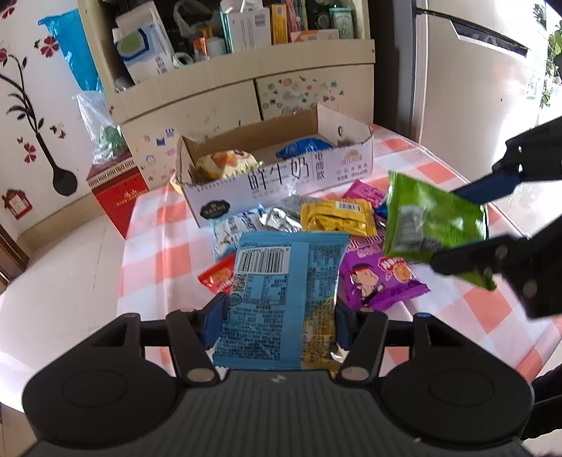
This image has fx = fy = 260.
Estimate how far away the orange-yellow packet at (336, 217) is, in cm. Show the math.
Physical size ≈ 8.1 cm
Edges: (300, 217), (373, 217)
Size in the image = 373 − 300 = 73 px
Depth = focal length × physical size ÷ size in the image = 260 × 8.1 ÷ 73 = 28.8 cm
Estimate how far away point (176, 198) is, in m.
0.44
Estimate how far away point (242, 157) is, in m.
0.39
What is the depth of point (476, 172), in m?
0.61
